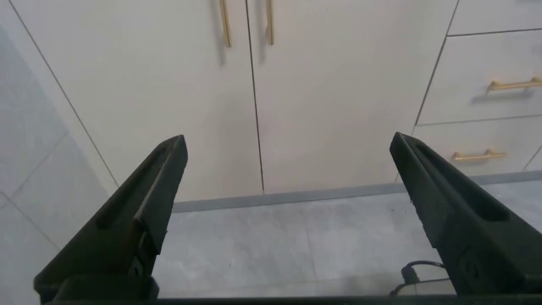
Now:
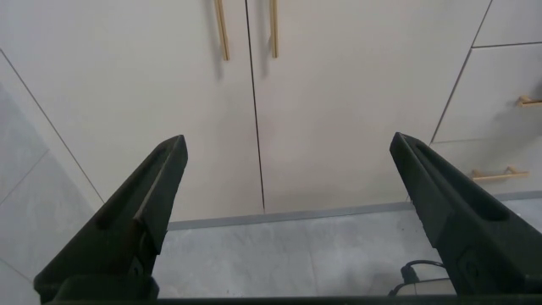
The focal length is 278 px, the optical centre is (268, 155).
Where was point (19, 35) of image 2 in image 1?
[50, 25]
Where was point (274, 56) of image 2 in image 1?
[271, 43]
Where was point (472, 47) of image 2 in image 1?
[447, 36]
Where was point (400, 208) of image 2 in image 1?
[390, 191]
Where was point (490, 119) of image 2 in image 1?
[468, 103]
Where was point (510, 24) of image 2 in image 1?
[478, 14]
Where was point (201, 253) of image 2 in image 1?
[205, 232]
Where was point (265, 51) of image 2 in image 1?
[262, 39]
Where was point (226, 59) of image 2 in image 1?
[228, 46]
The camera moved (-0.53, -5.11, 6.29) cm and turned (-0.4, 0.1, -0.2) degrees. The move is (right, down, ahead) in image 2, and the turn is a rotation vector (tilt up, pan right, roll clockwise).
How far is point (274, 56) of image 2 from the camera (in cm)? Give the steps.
In image 1: (271, 43)
Lens distortion: small
Without the rotation = (271, 43) rotated by (0.4, -0.1, 0.2) degrees = (271, 41)
Shift in y = 41 - 56 = -15 px
Pixels from centre = 41 - 155 = -114 px
Depth = (focal length * move down - pixels from centre * move ahead) / shift = (278 * (-5.11) - (-114) * 6.29) / (-15) = (-1420.58 - (-717.06)) / (-15) = -703.52 / (-15) = 46.9 cm
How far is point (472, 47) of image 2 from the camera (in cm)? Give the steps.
In image 1: (447, 36)
Lens distortion: small
Without the rotation = (447, 36) rotated by (0.4, -0.1, 0.2) degrees = (447, 34)
Shift in x = 447 - 472 = -25 px
Pixels from centre = 447 - 268 = 179 px
Depth = (focal length * move right - pixels from centre * move ahead) / shift = (278 * (-0.53) - 179 * 6.29) / (-25) = (-147.34 - 1125.91) / (-25) = -1273.25 / (-25) = 50.9 cm
